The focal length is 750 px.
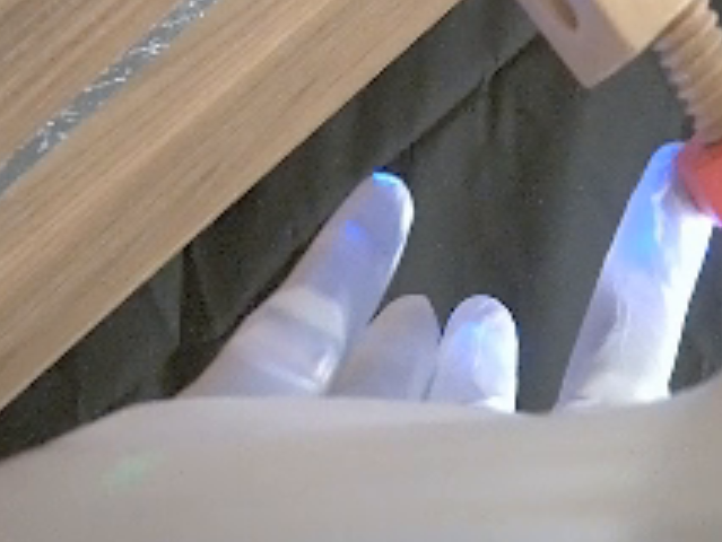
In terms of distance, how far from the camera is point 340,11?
43.9 centimetres

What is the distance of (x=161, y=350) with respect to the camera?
59.2 cm

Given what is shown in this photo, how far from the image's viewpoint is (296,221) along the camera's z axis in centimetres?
58.3

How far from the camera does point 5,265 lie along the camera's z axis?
400 millimetres

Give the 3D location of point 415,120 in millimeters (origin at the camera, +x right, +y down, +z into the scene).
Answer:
(45, -101, 575)

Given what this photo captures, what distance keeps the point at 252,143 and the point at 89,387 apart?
0.22 m

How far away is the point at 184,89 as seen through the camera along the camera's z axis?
15.10 inches

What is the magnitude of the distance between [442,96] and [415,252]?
0.353ft

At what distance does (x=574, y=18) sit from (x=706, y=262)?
506 mm

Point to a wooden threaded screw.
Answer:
[716, 123]

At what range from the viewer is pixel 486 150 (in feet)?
1.88

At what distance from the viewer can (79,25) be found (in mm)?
291

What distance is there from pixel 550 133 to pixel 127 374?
0.36 metres

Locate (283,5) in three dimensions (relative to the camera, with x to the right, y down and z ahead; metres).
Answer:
(-0.032, -0.113, 0.384)

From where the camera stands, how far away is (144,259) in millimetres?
536
